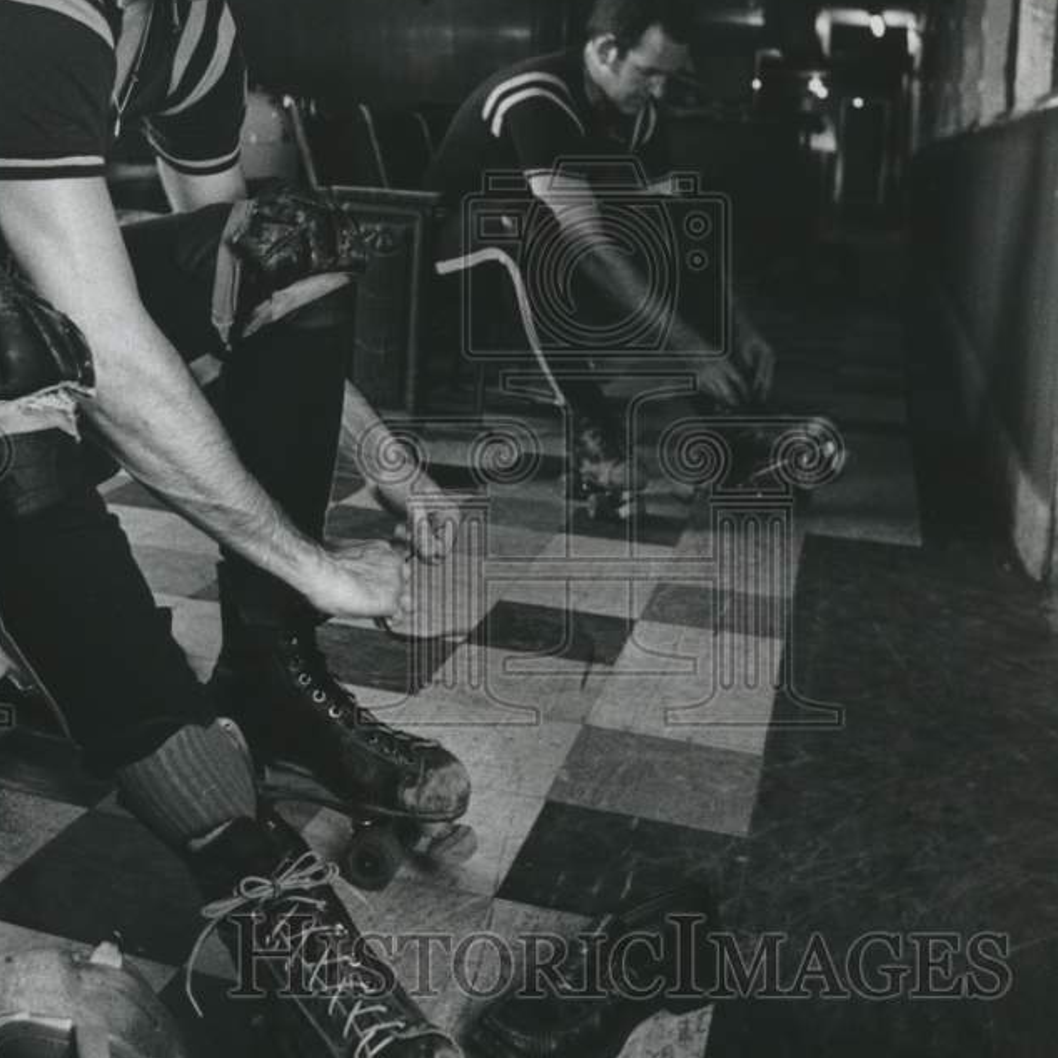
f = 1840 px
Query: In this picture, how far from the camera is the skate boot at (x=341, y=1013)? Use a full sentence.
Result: The camera is separated from the skate boot at (x=341, y=1013) by 129.3 cm.
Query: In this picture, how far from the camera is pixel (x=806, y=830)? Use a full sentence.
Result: The camera is separated from pixel (x=806, y=830) by 168.1 cm.
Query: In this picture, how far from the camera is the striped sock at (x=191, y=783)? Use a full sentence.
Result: The camera is separated from the striped sock at (x=191, y=783) by 137.4 cm.
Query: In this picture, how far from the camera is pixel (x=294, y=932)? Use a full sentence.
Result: The camera is separated from pixel (x=294, y=932) by 133.1 cm.
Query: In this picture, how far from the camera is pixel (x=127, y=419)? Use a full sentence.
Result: The camera is separated from pixel (x=127, y=419) by 142.4 cm.
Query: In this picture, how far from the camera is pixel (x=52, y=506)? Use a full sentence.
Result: The camera is separated from pixel (x=52, y=506) by 137.0 cm.
